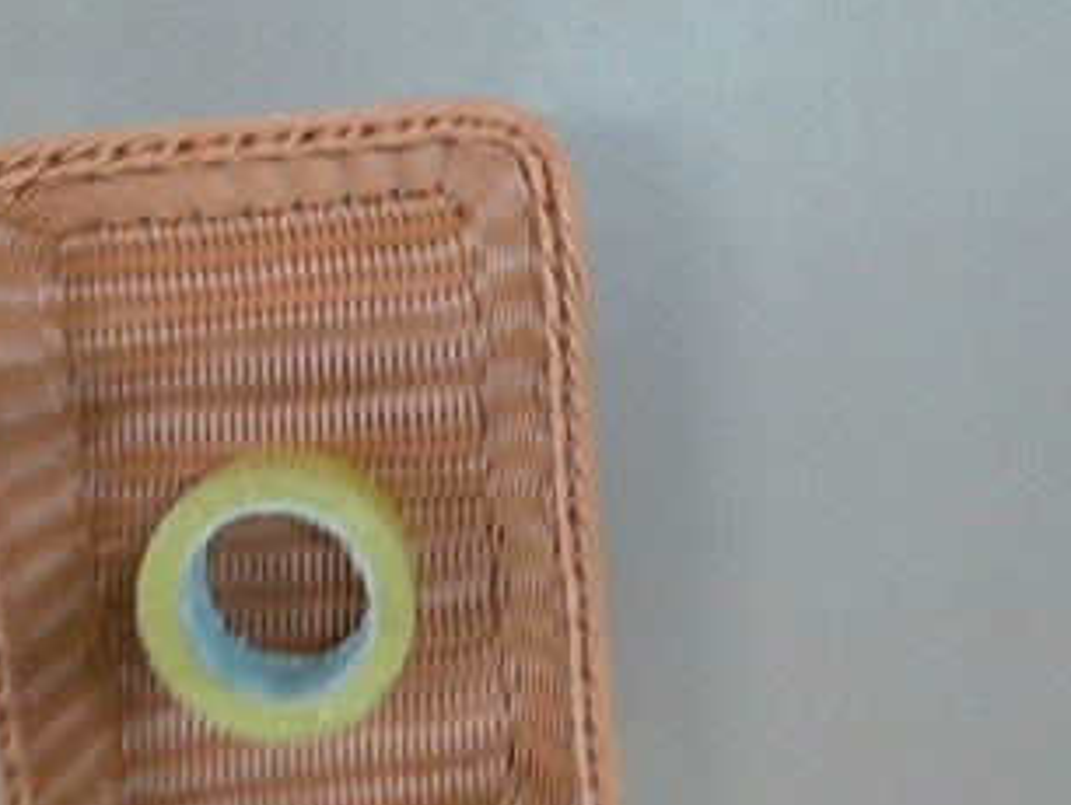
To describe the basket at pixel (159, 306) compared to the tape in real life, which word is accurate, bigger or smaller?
bigger
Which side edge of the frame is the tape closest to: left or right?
left
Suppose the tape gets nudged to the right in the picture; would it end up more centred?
yes
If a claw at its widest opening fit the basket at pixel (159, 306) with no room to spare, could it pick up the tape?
yes
